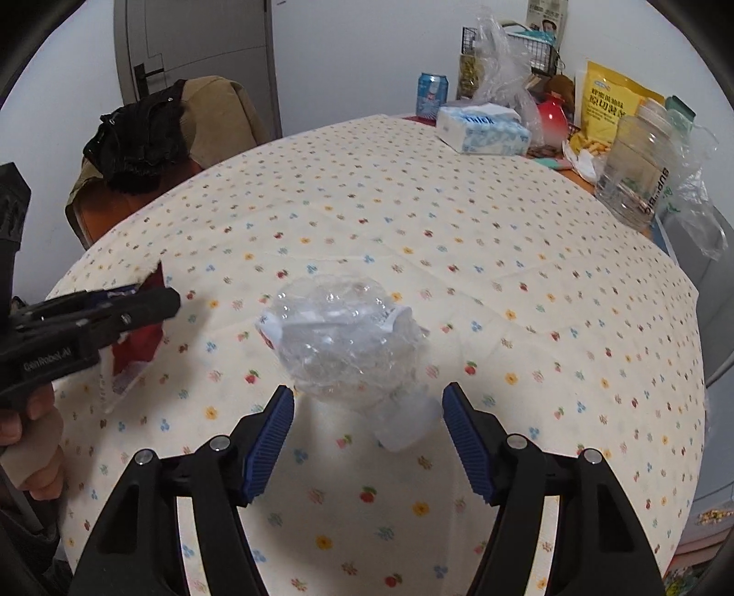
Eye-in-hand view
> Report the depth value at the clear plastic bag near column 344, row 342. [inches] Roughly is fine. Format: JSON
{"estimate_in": 4}
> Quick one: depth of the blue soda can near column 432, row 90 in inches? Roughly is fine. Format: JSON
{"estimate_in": 17}
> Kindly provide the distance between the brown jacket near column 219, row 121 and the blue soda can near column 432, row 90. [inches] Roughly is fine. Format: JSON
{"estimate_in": 17}
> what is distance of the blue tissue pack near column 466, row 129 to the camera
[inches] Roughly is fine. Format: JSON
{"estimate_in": 13}
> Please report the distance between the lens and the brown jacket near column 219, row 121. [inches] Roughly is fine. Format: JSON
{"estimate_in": 16}
